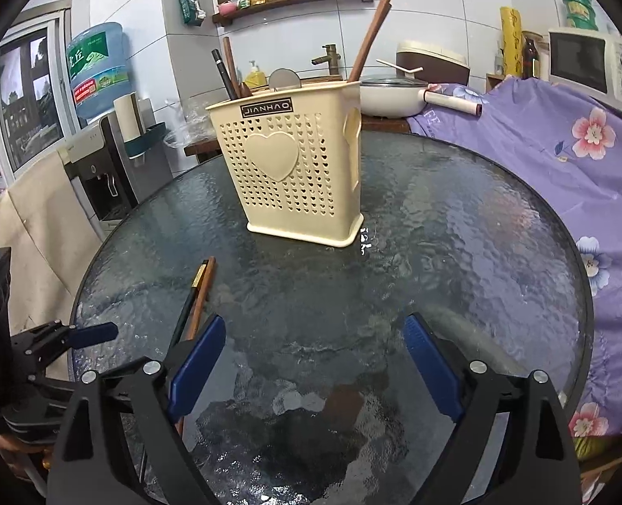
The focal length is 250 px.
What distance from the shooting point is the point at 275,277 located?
0.24 meters

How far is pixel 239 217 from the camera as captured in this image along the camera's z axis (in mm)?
337

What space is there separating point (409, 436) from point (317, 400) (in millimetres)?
66

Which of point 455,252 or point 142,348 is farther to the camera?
point 455,252

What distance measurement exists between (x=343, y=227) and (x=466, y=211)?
176 mm

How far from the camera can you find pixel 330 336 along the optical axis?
183 mm

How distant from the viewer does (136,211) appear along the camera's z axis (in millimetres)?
433

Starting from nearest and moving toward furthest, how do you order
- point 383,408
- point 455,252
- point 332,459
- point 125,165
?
point 332,459 < point 383,408 < point 455,252 < point 125,165

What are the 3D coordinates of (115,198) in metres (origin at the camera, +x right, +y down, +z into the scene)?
(-0.794, -0.212, 0.769)

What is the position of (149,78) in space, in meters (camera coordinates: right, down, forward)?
(-0.649, -0.690, 0.659)

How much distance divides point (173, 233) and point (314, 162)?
251 mm

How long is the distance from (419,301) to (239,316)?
6.09 inches

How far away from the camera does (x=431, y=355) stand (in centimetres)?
8.2

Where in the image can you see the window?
[27, 105]

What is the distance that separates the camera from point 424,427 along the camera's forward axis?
0.12 meters

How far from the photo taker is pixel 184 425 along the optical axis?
5.23 inches

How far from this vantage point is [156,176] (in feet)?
2.83

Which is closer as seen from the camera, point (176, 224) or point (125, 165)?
point (176, 224)
